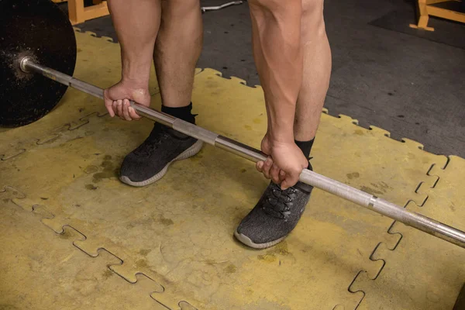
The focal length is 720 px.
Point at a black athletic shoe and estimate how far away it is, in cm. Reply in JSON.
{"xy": [156, 156], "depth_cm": 197.3}
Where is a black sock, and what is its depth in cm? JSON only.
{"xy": [180, 112], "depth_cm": 198.6}
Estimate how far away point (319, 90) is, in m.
1.743
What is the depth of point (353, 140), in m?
2.183
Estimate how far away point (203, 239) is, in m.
1.787
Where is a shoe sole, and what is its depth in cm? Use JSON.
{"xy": [165, 168], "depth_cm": 198.4}
